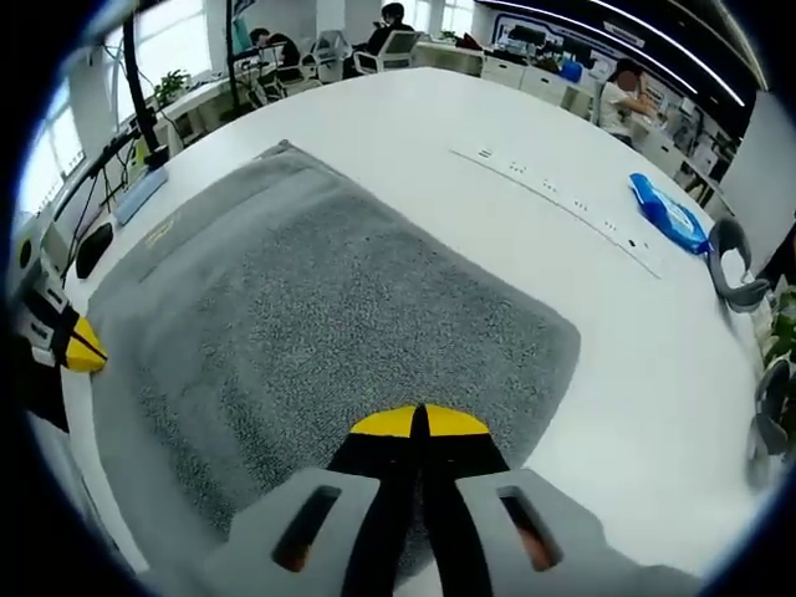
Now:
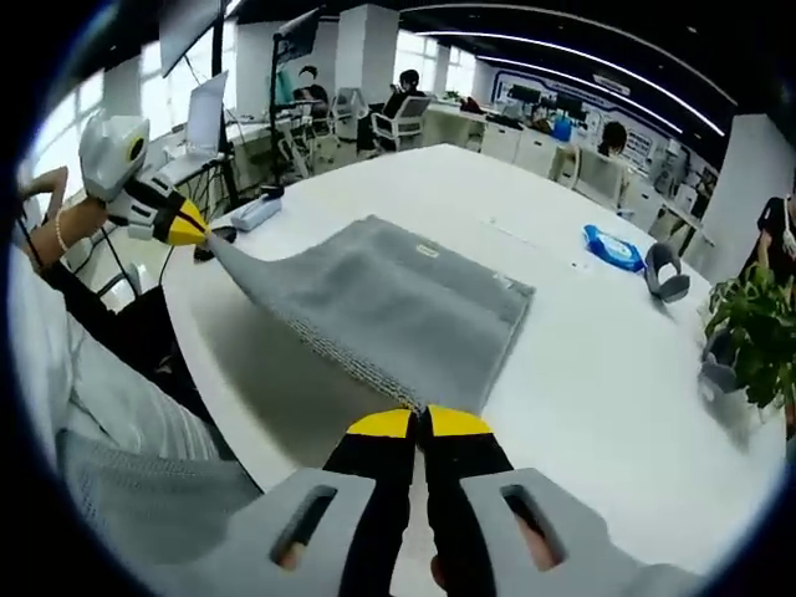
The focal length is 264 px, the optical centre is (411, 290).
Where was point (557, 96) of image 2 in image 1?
[563, 41]
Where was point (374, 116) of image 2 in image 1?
[357, 55]
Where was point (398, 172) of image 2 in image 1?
[345, 95]
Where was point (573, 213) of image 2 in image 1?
[609, 154]
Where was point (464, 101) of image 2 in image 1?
[460, 38]
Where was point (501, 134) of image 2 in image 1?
[502, 70]
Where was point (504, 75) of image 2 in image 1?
[505, 18]
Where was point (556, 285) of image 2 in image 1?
[611, 293]
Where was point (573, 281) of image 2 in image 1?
[636, 280]
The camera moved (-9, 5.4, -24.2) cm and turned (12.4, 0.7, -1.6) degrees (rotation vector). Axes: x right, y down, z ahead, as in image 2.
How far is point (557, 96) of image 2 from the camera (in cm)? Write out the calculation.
Same point in image 1: (563, 41)
Lens distortion: too large to triangulate
Estimated depth ≈ 383.6 cm
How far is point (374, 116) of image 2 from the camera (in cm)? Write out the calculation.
Same point in image 1: (357, 55)
Lens distortion: too large to triangulate
Estimated depth ≈ 247.9 cm
